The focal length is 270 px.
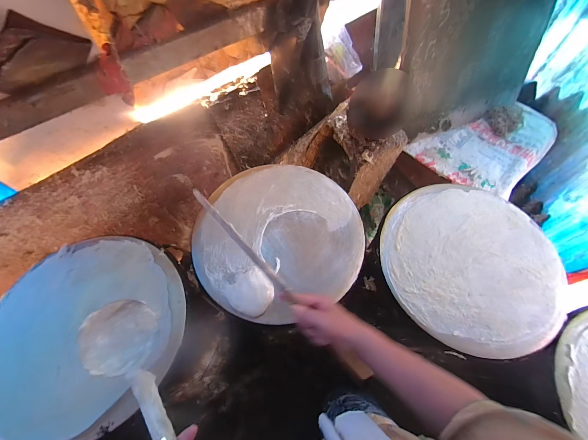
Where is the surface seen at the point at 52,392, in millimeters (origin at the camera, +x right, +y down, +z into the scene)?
(-418, 299, 472)

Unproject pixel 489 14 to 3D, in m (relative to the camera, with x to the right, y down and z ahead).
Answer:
(0.513, -0.540, 0.713)

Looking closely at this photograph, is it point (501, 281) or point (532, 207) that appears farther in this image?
point (532, 207)

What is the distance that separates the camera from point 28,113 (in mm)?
481

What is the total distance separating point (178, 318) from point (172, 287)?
2.56 inches

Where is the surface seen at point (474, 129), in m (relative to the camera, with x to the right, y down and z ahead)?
(0.617, -0.309, 0.926)

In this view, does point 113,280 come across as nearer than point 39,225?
Yes

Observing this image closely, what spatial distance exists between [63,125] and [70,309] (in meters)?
0.377

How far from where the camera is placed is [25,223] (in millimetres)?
675

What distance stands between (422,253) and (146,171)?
0.747 metres

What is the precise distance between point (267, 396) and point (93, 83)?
49.05 inches

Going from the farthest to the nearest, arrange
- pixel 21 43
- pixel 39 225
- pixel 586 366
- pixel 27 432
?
pixel 39 225 > pixel 586 366 > pixel 27 432 > pixel 21 43

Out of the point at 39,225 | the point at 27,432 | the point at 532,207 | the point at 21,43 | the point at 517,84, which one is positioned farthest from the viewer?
the point at 532,207

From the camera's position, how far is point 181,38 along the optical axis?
54.3cm

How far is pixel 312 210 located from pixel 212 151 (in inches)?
16.46

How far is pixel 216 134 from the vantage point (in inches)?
31.94

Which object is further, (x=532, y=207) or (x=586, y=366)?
(x=532, y=207)

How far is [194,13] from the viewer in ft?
1.779

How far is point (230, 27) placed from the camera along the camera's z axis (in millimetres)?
579

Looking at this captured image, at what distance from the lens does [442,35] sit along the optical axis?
70.1cm

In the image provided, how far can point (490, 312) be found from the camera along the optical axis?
526 mm

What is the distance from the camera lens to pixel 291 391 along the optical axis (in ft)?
3.832

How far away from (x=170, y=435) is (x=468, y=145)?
3.435 feet
